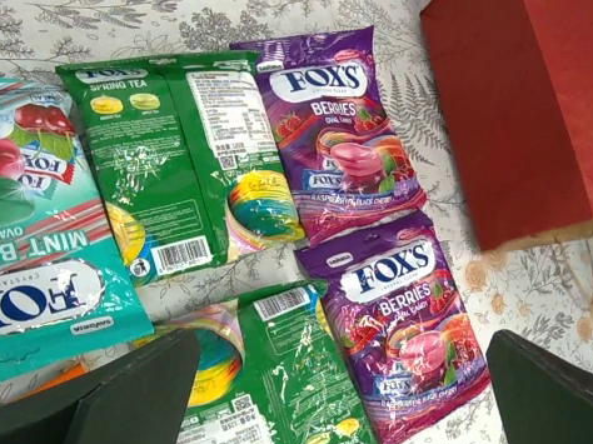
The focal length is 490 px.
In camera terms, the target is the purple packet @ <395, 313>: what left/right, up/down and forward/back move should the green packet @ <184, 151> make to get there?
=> Right by 14.8 cm, down by 11.4 cm, forward by 7.1 cm.
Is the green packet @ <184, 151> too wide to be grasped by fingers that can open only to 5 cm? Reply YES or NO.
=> YES.
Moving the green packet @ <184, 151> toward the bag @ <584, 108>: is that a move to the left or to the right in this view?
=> Right.
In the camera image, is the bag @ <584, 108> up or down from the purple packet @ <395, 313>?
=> Up.
